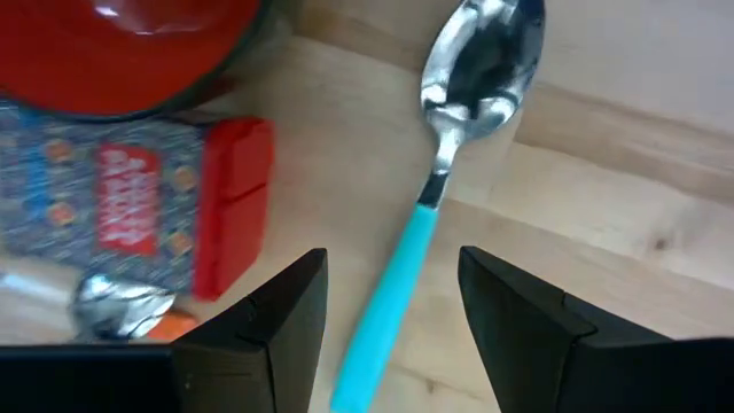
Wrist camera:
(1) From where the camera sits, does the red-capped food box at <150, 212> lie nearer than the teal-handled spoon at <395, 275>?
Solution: Yes.
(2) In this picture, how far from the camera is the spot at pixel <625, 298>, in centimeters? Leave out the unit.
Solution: 16.1
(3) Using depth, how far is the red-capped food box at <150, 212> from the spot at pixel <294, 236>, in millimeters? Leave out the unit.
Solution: 61
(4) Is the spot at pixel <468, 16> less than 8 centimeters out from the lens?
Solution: No.
